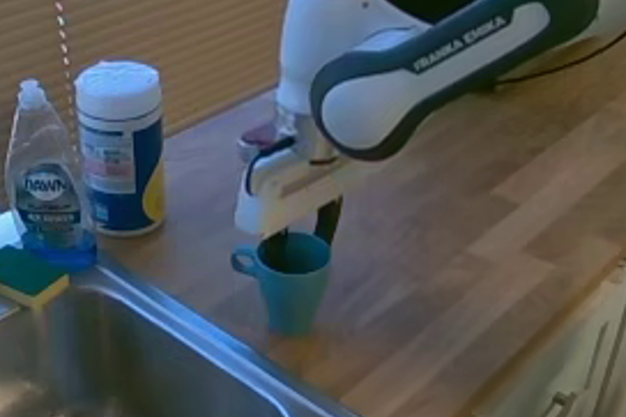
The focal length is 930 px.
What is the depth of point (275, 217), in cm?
95.6
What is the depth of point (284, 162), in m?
0.944
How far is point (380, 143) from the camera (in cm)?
80.4
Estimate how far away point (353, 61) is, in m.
0.801
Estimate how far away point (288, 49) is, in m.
0.915
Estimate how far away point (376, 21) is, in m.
0.879
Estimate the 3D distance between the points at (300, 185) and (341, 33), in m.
0.172
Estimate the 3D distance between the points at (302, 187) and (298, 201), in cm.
1.6
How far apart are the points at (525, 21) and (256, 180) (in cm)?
31.4
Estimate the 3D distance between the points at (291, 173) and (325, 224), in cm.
13.9
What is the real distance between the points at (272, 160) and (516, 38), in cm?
29.0
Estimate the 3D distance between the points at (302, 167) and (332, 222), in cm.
12.7
